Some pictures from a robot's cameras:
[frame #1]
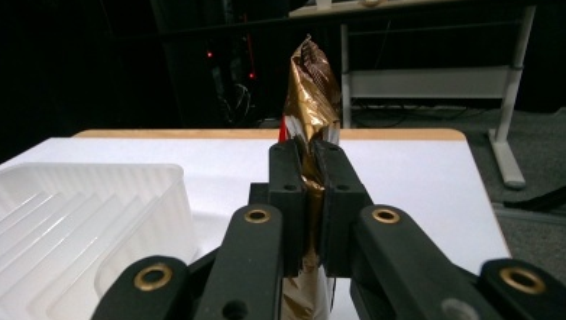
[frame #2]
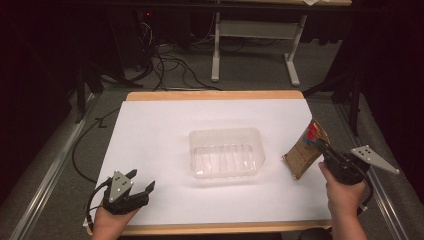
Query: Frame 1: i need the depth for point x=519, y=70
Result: 1.39 metres
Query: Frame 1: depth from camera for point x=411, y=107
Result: 2.01 metres
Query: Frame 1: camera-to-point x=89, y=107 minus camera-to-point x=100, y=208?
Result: 1.13 metres
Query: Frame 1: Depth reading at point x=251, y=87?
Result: 2.05 metres
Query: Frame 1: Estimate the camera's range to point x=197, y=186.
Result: 0.42 metres
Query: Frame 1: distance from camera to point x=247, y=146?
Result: 0.50 metres
